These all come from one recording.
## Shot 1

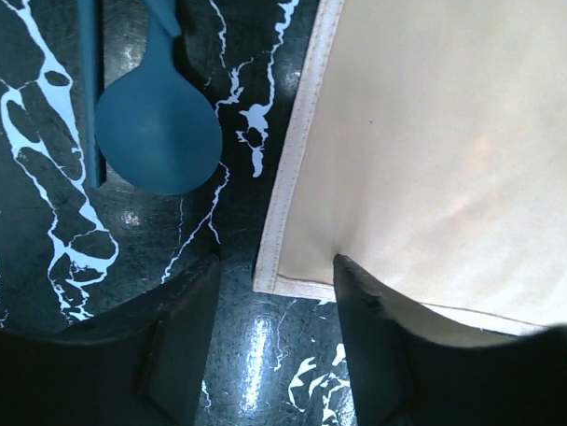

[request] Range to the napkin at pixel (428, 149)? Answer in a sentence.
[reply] Relative to the camera, the napkin at pixel (428, 149) sits at a depth of 5.5 inches.
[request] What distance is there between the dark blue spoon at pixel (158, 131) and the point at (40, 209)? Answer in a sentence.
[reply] Measured in 3D, the distance from the dark blue spoon at pixel (158, 131) to the point at (40, 209) is 2.3 inches.
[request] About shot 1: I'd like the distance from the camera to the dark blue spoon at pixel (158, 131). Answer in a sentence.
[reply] The dark blue spoon at pixel (158, 131) lies at roughly 4.6 inches from the camera.
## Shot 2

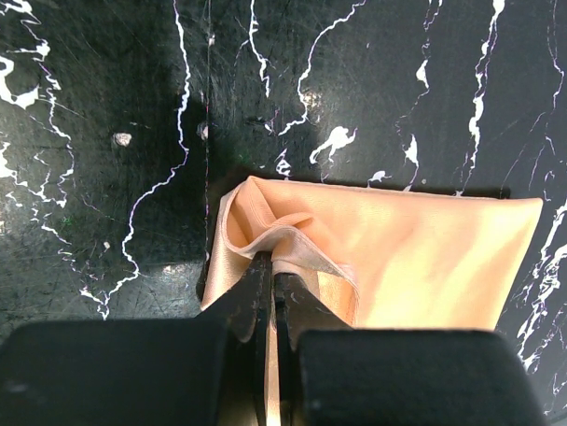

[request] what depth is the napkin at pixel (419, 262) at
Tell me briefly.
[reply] The napkin at pixel (419, 262) sits 7.8 inches from the camera.
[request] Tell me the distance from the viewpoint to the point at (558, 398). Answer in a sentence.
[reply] The distance between the lens and the point at (558, 398) is 14.5 inches.
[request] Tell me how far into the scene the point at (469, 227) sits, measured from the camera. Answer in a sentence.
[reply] The point at (469, 227) appears at a camera distance of 7.9 inches.
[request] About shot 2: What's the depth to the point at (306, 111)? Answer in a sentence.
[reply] From the lens, the point at (306, 111) is about 5.6 inches away.
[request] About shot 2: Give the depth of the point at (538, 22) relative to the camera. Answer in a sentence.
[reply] The distance between the lens and the point at (538, 22) is 6.7 inches.
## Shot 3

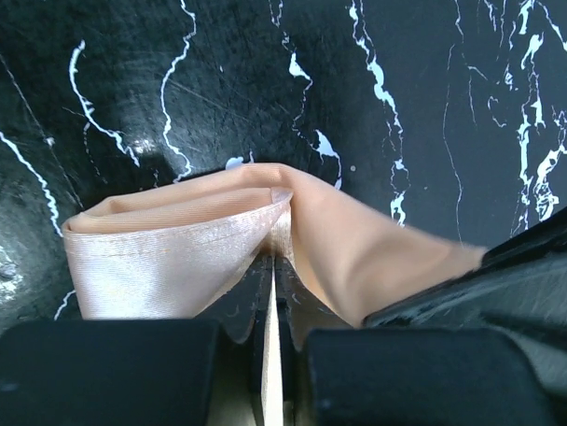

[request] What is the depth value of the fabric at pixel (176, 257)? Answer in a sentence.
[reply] From the look of it, the fabric at pixel (176, 257) is 4.7 inches from the camera.
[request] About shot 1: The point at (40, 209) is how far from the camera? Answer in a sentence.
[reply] The point at (40, 209) appears at a camera distance of 5.3 inches.
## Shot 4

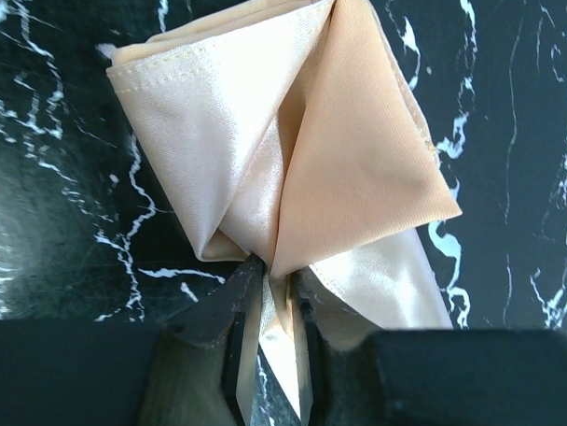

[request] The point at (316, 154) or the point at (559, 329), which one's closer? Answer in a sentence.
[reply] Depth-wise, of the point at (559, 329) and the point at (316, 154), the nearer is the point at (316, 154).
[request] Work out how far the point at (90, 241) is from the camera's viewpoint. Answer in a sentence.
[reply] Relative to the camera, the point at (90, 241) sits at a depth of 4.8 inches.
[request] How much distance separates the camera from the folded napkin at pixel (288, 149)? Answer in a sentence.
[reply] The folded napkin at pixel (288, 149) has a depth from the camera of 5.2 inches.
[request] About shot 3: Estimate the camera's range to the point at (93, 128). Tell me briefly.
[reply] The depth at the point at (93, 128) is 4.6 inches.
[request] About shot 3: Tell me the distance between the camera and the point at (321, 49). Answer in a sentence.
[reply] The point at (321, 49) has a depth from the camera of 5.8 inches.
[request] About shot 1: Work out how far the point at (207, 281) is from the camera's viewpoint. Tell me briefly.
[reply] The depth of the point at (207, 281) is 5.0 inches.
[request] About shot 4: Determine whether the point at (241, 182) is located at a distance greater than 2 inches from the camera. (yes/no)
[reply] yes
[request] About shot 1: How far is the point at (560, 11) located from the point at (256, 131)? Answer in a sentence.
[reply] Taking depth into account, the point at (560, 11) and the point at (256, 131) are 4.4 inches apart.
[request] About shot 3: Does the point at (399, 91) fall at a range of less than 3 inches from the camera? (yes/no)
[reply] no
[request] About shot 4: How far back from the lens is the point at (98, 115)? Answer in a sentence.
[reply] Relative to the camera, the point at (98, 115) sits at a depth of 4.5 inches.
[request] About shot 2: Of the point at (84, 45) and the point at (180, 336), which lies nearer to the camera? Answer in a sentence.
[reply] Weighing the point at (84, 45) against the point at (180, 336) for camera distance, the nearer is the point at (180, 336).
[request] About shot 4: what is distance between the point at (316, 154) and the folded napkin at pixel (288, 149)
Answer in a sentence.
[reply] The real-world distance between the point at (316, 154) and the folded napkin at pixel (288, 149) is approximately 0.4 inches.
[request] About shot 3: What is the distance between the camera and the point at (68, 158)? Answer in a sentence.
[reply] Measured from the camera, the point at (68, 158) is 4.5 inches away.
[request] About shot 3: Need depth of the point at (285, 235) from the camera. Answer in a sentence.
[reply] The point at (285, 235) appears at a camera distance of 5.3 inches.
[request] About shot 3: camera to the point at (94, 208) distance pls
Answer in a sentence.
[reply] From where the picture was taken, the point at (94, 208) is about 4.6 inches away.
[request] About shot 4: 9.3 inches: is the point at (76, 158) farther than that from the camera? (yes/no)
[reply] no
